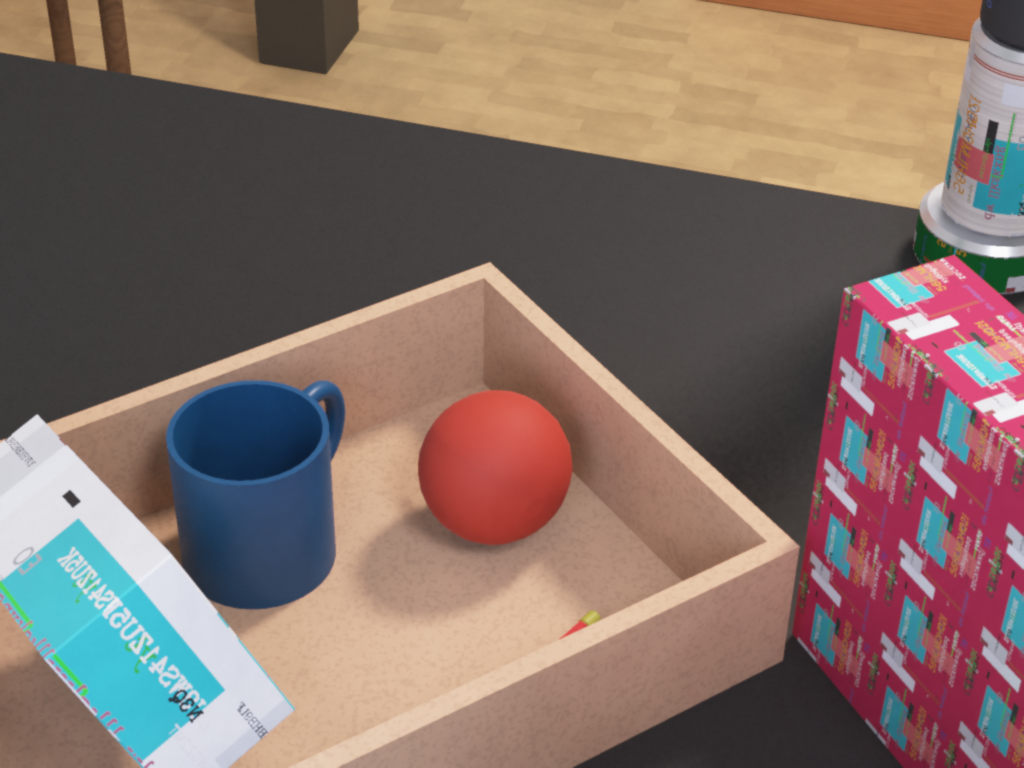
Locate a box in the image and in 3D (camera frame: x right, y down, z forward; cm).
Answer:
(123, 615), at (-14.8, 8.8, 74.3)

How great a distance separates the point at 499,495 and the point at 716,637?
12.7 centimetres

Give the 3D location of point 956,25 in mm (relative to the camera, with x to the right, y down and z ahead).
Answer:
(652, -526, 2866)

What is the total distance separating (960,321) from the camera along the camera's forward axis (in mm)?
796

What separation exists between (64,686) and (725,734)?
30.6cm

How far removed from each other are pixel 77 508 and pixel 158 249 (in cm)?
40.8

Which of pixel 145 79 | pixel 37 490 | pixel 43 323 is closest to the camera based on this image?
pixel 37 490

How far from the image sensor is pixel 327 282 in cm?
116.1

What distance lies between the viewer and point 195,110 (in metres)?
1.31

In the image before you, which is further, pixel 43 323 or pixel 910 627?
pixel 43 323

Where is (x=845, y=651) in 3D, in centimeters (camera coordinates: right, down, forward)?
(15.3, 12.3, 89.9)

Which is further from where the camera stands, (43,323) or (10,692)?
(43,323)

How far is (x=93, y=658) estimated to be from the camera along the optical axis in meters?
0.74

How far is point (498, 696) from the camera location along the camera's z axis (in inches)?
32.10

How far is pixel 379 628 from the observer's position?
36.94 inches

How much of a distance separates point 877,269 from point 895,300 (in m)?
0.38

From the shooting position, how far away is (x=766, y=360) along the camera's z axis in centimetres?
110.9

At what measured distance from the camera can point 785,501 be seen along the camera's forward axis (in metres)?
1.02
